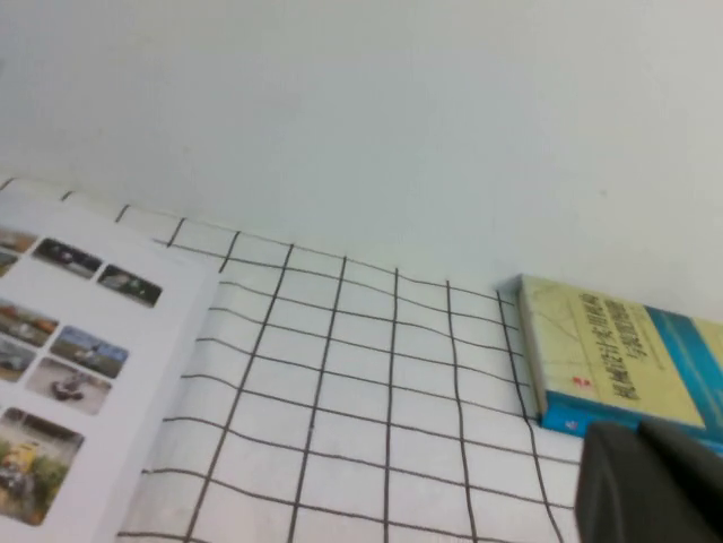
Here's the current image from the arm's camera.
### Quick check: how far is the point at [504, 272] from the page seen at [67, 351] (centimetres)? Format: JSON
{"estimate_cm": 38.4}

### Quick check: how far is the point at [475, 337] from the point at [214, 95] (centimetres)? Format: JSON
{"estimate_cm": 28.7}

### Quick check: how far is the point at [403, 104] from the point at [489, 496] (centimetres)? Format: JSON
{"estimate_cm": 30.8}

### Quick check: how far is the point at [196, 347] from the point at [432, 421] (centimetres)? Format: JSON
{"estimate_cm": 16.3}

### quick q: the point at [475, 337] farther from cam than the page seen at [67, 351]? Format: JSON
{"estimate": true}

### the point at [504, 272] further from lens than the point at [432, 421]
Format: JSON
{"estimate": true}

